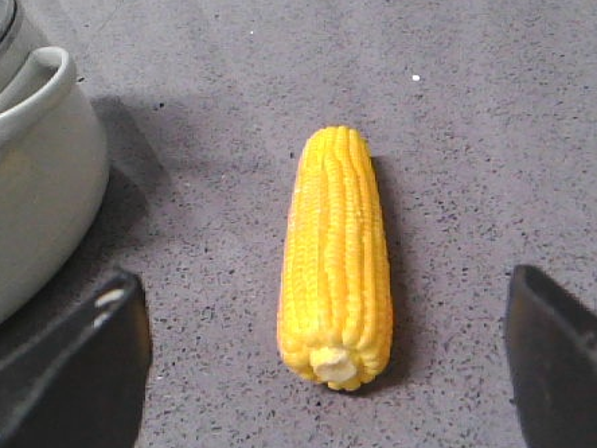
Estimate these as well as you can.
lateral move to align with the corn at column 334, row 297 (centimetres): right: 0.6
fingertips to the corn at column 334, row 297 along approach axis (centimetres): 13.8
